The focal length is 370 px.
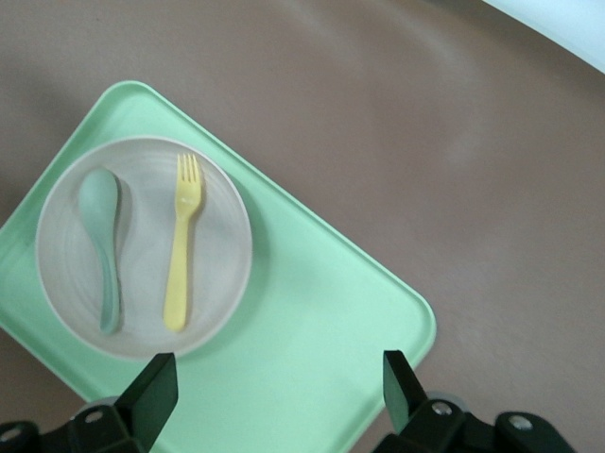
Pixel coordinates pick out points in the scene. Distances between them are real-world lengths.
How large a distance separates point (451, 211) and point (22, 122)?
1.376 feet

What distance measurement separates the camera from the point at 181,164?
329 mm

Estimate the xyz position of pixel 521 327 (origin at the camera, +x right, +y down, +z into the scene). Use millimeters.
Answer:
(190, 88, 318)

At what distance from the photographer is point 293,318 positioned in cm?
32.9

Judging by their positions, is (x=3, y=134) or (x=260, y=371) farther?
(x=3, y=134)

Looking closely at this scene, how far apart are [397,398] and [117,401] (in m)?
0.094

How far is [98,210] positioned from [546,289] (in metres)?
0.399

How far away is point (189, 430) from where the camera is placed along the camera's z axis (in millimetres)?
331

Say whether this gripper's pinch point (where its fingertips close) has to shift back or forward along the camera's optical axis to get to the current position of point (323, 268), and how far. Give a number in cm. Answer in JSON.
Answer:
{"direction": "forward", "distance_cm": 16.5}

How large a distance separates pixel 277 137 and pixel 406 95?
124 mm

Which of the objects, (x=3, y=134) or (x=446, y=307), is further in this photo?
(x=3, y=134)

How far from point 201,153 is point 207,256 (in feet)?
0.301

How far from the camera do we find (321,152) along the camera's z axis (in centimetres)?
33.5

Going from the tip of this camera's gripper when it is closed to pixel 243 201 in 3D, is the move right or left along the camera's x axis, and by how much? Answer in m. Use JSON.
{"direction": "left", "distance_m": 0.046}

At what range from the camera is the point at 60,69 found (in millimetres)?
355

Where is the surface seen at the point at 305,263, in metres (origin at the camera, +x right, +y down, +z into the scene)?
(0.001, 0.032, 0.330)

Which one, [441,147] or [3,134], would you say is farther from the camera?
[3,134]

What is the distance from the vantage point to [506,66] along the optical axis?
328 millimetres

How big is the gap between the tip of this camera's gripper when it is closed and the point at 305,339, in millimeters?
168

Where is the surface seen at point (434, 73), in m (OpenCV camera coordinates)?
(0.118, -0.142, 0.332)

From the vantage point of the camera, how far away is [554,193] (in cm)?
32.1

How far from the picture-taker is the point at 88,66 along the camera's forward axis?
0.353 metres

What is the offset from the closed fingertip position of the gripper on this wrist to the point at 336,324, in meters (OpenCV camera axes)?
(0.039, 0.026, 0.162)

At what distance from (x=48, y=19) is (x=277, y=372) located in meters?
0.407

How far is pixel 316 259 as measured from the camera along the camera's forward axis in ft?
1.080
